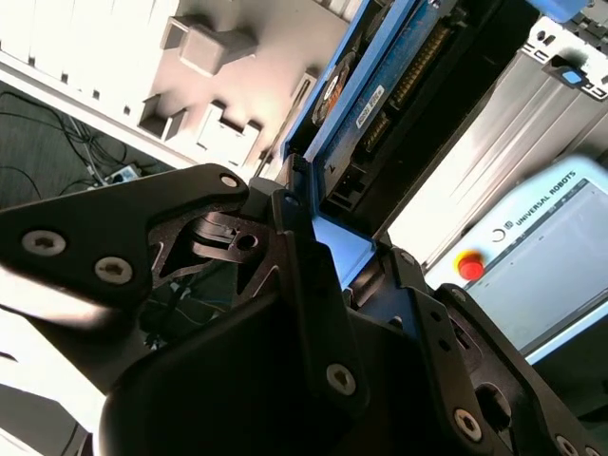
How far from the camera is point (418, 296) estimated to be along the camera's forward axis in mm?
101

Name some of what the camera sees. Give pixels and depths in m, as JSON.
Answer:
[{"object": "disk", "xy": [380, 85], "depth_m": 0.130}]

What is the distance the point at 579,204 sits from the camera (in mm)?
431

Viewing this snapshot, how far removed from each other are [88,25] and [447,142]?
1.482ft

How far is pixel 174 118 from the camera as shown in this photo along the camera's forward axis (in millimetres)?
417

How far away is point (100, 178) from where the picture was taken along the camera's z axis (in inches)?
55.12

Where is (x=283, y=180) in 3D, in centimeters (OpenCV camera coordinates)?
(-0.8, -1.8, 15.2)

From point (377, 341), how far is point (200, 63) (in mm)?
266

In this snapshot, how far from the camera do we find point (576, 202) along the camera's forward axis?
16.93 inches

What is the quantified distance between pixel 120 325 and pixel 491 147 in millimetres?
466

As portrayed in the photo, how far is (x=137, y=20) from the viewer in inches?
16.02

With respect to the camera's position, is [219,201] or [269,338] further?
[219,201]

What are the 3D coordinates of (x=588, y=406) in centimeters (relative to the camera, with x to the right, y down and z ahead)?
(142.3, 89.5, 185.6)

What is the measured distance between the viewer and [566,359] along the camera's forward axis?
1699 millimetres

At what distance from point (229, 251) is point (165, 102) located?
15.27 inches

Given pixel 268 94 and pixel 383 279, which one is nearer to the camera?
pixel 383 279

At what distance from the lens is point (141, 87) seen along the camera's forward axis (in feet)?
1.456

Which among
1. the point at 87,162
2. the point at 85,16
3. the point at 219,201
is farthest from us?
the point at 87,162
